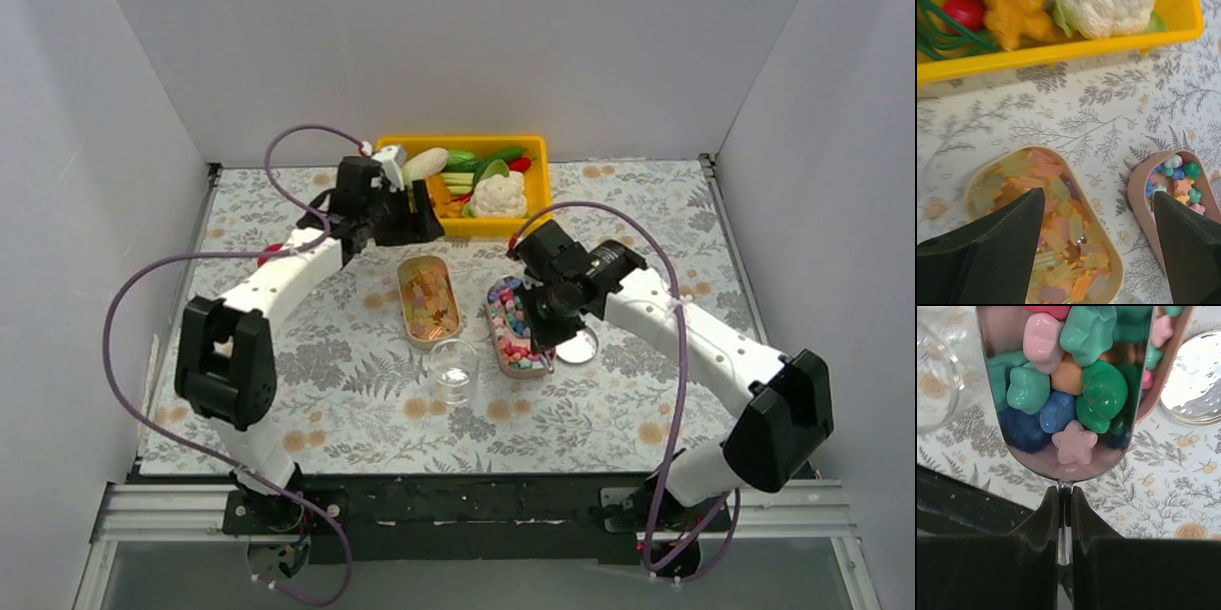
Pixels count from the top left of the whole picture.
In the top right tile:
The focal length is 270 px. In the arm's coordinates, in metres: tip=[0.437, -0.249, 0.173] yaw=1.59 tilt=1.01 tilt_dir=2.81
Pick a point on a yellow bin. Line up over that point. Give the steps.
Yellow bin: at (1058, 54)
Going straight down, the gripper lands at: (1030, 185)
Offset right in the picture ≈ 0.005 m
Offset up in the picture ≈ 0.118 m
Picture right, in the arm's axes = (cos(yaw), sin(yaw)) = (cos(1.59), sin(1.59)) = (-0.019, 1.000)
Picture up, in the arm's axes = (-sin(yaw), cos(yaw)) = (-1.000, -0.019)
Move = offset right × picture right + offset up × picture up = 0.005 × (-0.019, 1.000) + 0.118 × (-1.000, -0.019) = (-0.118, 0.003) m
New position = tip + move = (0.437, -0.249) + (-0.118, 0.003) = (0.319, -0.246) m
Length of the move = √((-0.118)² + 0.003²) = 0.118 m
Lined up to begin with (within 0.02 m)? 0.118 ≥ 0.02, so no
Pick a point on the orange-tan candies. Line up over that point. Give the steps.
Orange-tan candies: at (1062, 249)
Going straight down, the gripper lands at: (1030, 185)
Offset right in the picture ≈ 0.029 m
Offset up in the picture ≈ -0.067 m
Picture right, in the arm's axes = (cos(yaw), sin(yaw)) = (cos(1.59), sin(1.59)) = (-0.019, 1.000)
Picture up, in the arm's axes = (-sin(yaw), cos(yaw)) = (-1.000, -0.019)
Move = offset right × picture right + offset up × picture up = 0.029 × (-0.019, 1.000) + (-0.067) × (-1.000, -0.019) = (0.066, 0.030) m
New position = tip + move = (0.437, -0.249) + (0.066, 0.030) = (0.503, -0.219) m
Length of the move = √(0.066² + 0.030²) = 0.072 m
Lined up to begin with (within 0.02 m)? 0.072 ≥ 0.02, so no
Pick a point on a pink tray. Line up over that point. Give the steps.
Pink tray: at (1136, 189)
Going straight down, the gripper lands at: (1030, 185)
Offset right in the picture ≈ 0.116 m
Offset up in the picture ≈ -0.004 m
Picture right, in the arm's axes = (cos(yaw), sin(yaw)) = (cos(1.59), sin(1.59)) = (-0.019, 1.000)
Picture up, in the arm's axes = (-sin(yaw), cos(yaw)) = (-1.000, -0.019)
Move = offset right × picture right + offset up × picture up = 0.116 × (-0.019, 1.000) + (-0.004) × (-1.000, -0.019) = (0.002, 0.116) m
New position = tip + move = (0.437, -0.249) + (0.002, 0.116) = (0.439, -0.133) m
Length of the move = √(0.002² + 0.116²) = 0.116 m
Lined up to begin with (within 0.02 m)? 0.116 ≥ 0.02, so no
